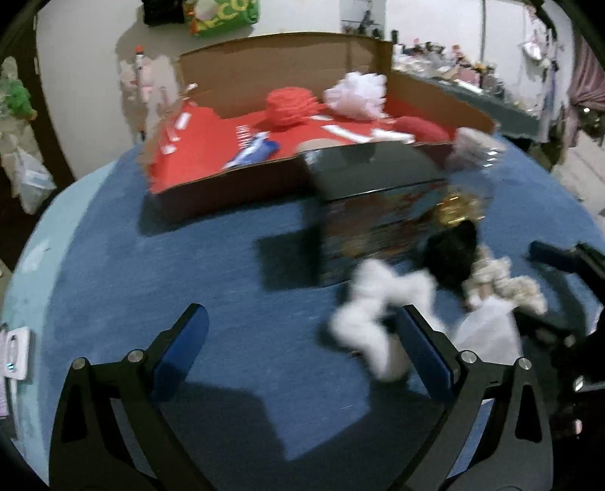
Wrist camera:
(1) Would the table near (170, 264) be more than 20 centimetres from the camera in this shot?
A. Yes
B. No
Solution: B.
(2) What depth does the camera see the fluffy white scrunchie near (373, 314) at?
A. 21 centimetres
B. 2 centimetres
C. 5 centimetres
D. 10 centimetres
Solution: D.
(3) How far back from the lens is the point at (108, 302)?
A. 7 centimetres
B. 21 centimetres
C. 12 centimetres
Solution: C.
